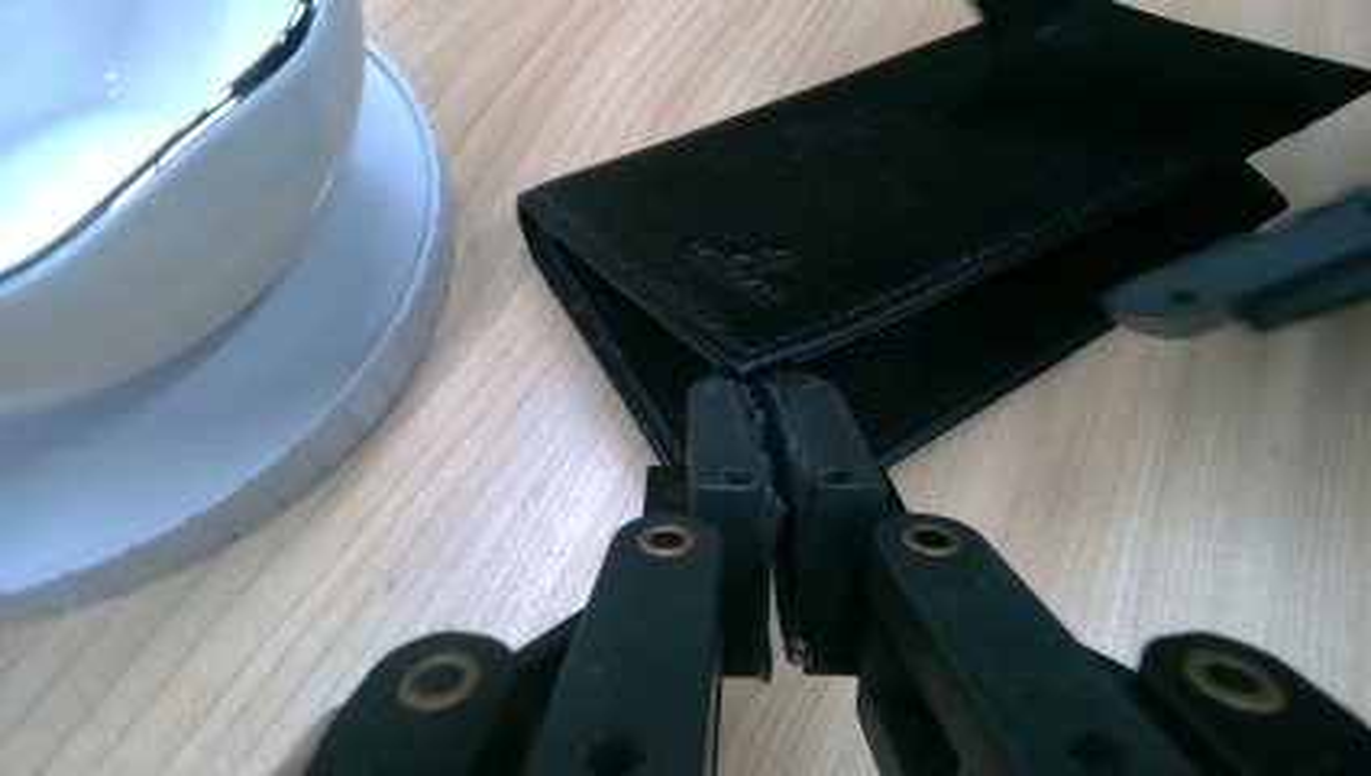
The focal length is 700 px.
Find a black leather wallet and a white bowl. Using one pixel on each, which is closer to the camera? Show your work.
Black leather wallet: pixel (884, 234), depth ≈ 12.2 cm
White bowl: pixel (234, 101), depth ≈ 9.5 cm
Compare the depths: 9.5 < 12.2
Answer: white bowl
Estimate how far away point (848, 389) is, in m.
0.160
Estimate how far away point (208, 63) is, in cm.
15.8
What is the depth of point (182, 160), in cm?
9.1
